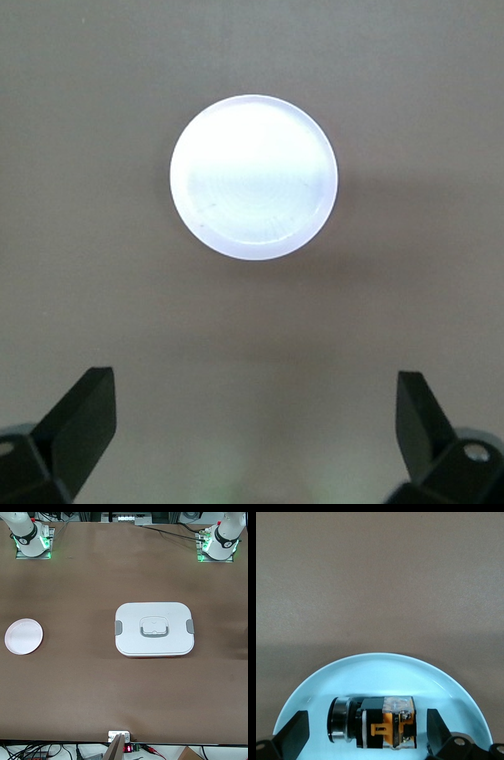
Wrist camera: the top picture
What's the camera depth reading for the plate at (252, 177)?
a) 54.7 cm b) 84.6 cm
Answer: a)
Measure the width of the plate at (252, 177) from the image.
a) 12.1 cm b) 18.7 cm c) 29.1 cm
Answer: b)
